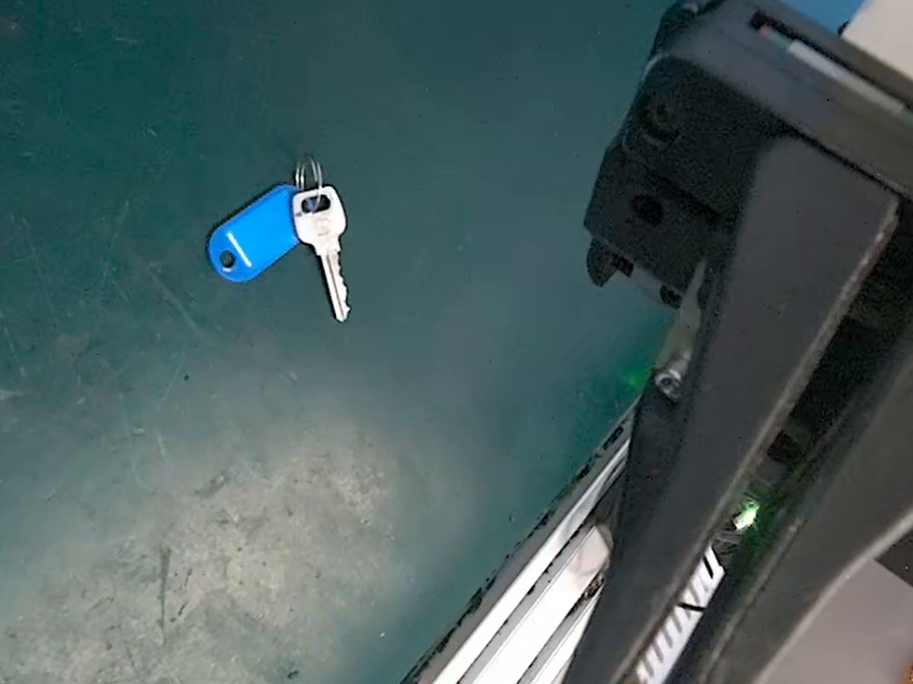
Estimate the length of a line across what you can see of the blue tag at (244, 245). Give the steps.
Physical size ≈ 3.6 cm
Opposite edges: (214, 267), (292, 212)
Size in pixels = √((292 − 214)² + (267 − 212)²) = 95 px
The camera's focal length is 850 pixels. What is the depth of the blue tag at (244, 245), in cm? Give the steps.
Distance = focal length × physical size ÷ size in pixels = 850 × 3.6 ÷ 95 = 32.2 cm
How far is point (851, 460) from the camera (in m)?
0.109
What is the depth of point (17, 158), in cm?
28.3
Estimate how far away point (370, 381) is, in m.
0.379
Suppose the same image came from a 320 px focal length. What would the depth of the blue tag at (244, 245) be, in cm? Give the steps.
Distance = focal length × physical size ÷ size in pixels = 320 × 3.6 ÷ 95 = 12.1 cm
